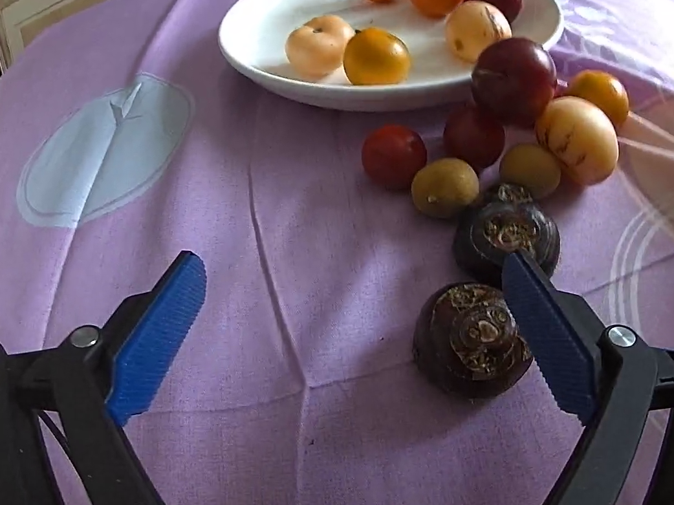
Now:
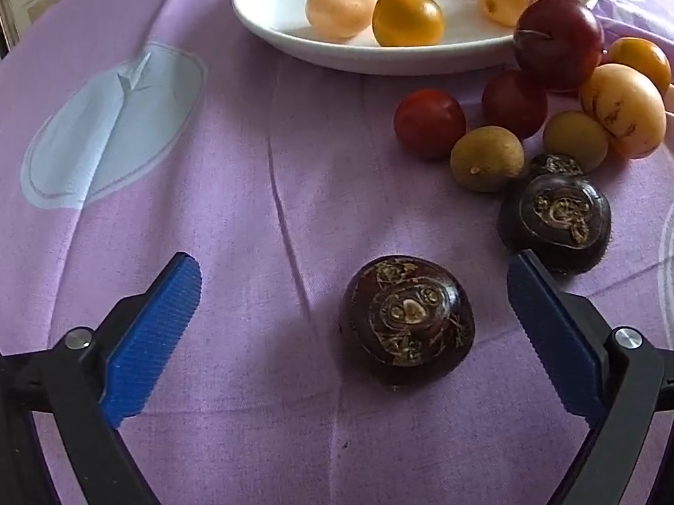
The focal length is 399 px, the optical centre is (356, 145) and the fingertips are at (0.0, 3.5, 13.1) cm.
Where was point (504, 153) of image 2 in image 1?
[459, 183]
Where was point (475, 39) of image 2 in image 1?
[436, 78]
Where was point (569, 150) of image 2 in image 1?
[522, 179]
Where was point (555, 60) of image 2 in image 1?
[508, 98]
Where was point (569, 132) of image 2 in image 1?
[522, 162]
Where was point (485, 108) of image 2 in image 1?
[446, 142]
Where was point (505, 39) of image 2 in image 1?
[464, 78]
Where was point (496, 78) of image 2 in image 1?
[456, 114]
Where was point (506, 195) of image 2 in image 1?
[460, 221]
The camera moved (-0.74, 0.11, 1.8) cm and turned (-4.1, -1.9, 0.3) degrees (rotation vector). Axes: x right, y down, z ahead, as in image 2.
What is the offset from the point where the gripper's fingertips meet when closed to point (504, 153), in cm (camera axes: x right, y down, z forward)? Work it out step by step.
In image 1: (459, 183)
Lens distortion: too large to triangulate
Estimated depth: about 14.4 cm
Right of the camera: about 5.6 cm
Down from the camera: about 0.3 cm
Offset = (right, down, depth) - fingertips = (5.6, 0.3, 14.4) - (0.0, 3.5, 13.1) = (5.6, -3.2, 1.3) cm
Would closing now pinch that exact spot? no
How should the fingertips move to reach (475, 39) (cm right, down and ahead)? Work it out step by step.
In image 1: (436, 78)
Lens distortion: too large to triangulate
Estimated depth: about 22.2 cm
Right of the camera: about 7.0 cm
Down from the camera: about -6.3 cm
Offset = (right, down, depth) - fingertips = (7.0, -6.3, 22.2) - (0.0, 3.5, 13.1) = (7.0, -9.8, 9.1) cm
Would closing now pinch that exact spot? no
